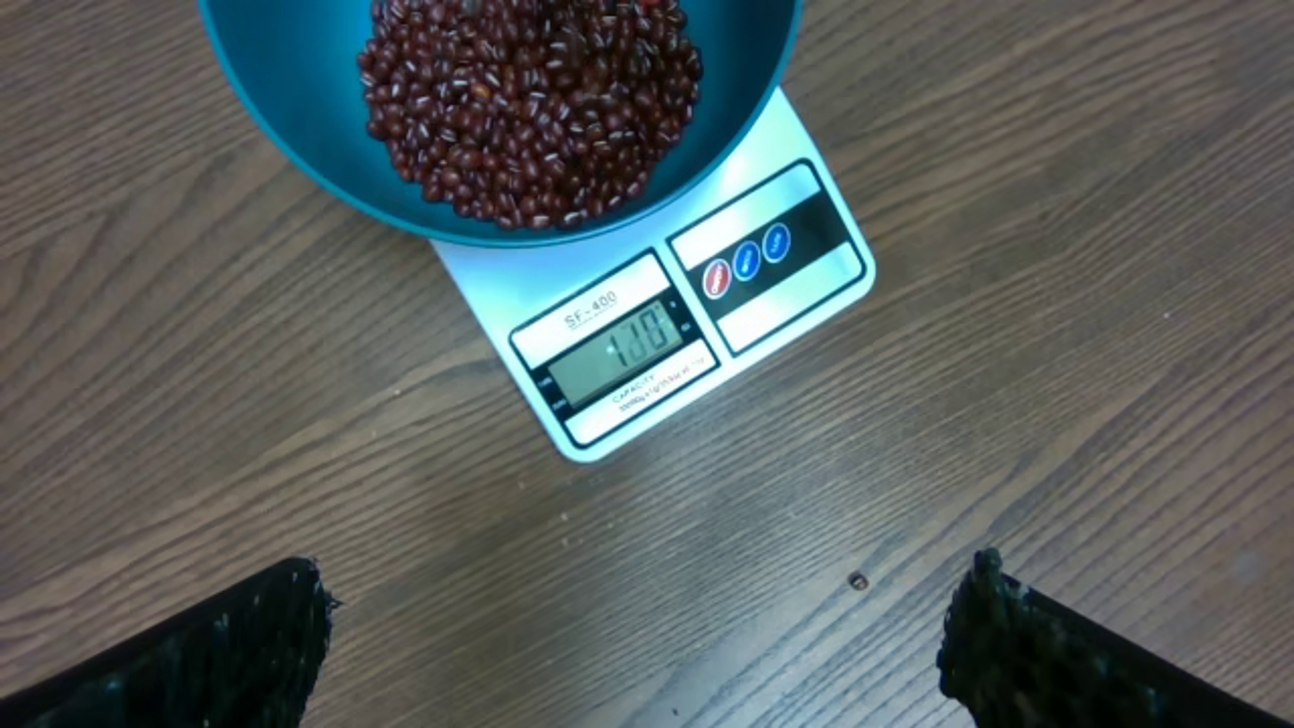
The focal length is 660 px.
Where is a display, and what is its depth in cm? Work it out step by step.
Location: (621, 350)
Opposite edges: (561, 385), (672, 322)
Span in the image = sqrt((672 - 561)^2 + (385 - 322)^2) = 128 px
True span: about 5.1 cm
Depth = focal length * true span / span in the image = 660 * 5.1 / 128 = 26.3 cm
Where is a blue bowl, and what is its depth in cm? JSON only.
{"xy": [290, 43], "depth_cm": 20.5}
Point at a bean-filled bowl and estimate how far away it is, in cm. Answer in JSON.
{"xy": [506, 122], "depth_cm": 22.3}
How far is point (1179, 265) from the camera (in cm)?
30.0
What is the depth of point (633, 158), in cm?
23.0
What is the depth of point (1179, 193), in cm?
30.0
